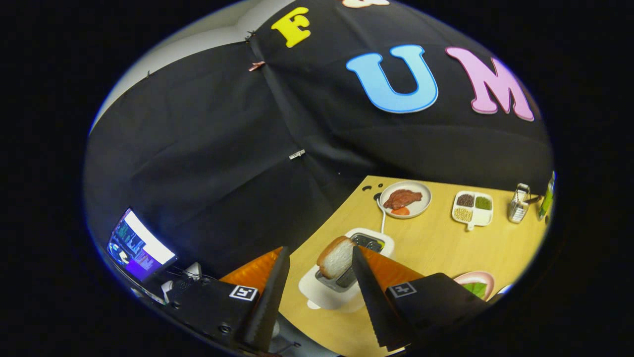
**At what distance from the camera does pixel (x=225, y=230) appear? Report lengths in centimeters. Digits only.**
70.0

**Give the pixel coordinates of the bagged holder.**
No bagged holder visible

**How far back from the lens is the wooden table at (x=436, y=243)? Report lengths in centimeters. Digits only.**
36.8

**Where in the image do you see the white toaster, and how far from the camera (in centimeters)?**
(x=317, y=293), 23.7 centimeters

**At which pixel can you see a white plate, and how far away, in centimeters?**
(x=421, y=191), 57.4 centimeters

**I'd like the distance from the camera to pixel (x=341, y=226). Report lengths in centimeters. Digits only.**
61.6

